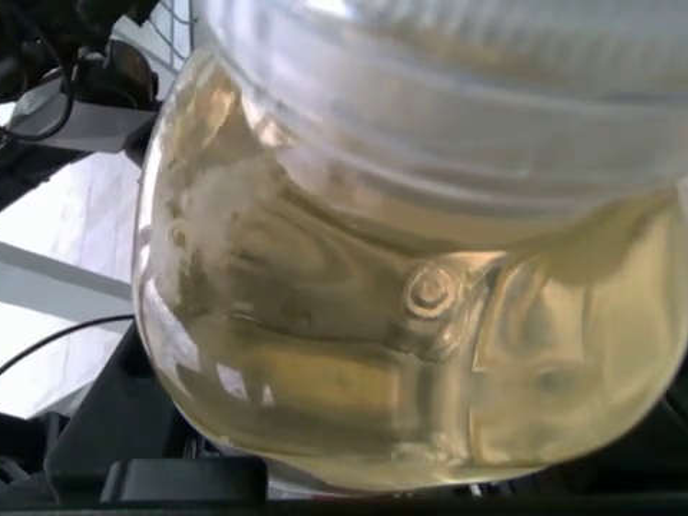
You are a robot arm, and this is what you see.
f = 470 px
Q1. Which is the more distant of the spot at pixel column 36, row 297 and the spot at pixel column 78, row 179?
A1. The spot at pixel column 78, row 179.

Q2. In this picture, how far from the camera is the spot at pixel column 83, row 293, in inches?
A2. 60.3 in.

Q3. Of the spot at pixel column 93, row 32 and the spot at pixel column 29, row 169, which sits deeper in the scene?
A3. The spot at pixel column 29, row 169.

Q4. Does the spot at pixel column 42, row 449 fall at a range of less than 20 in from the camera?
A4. Yes.

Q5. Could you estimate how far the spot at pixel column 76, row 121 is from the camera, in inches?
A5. 16.1 in.

